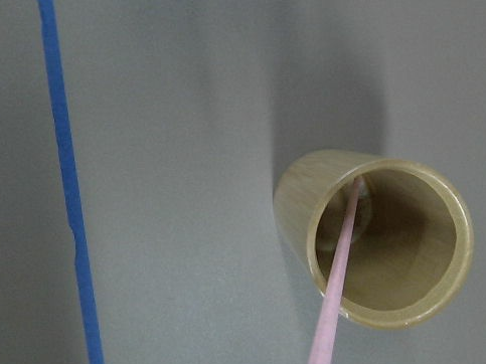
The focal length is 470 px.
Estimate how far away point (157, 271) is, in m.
0.330
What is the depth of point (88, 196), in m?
0.319
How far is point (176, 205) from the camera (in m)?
0.328
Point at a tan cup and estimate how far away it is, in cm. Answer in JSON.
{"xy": [411, 251], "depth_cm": 26.1}
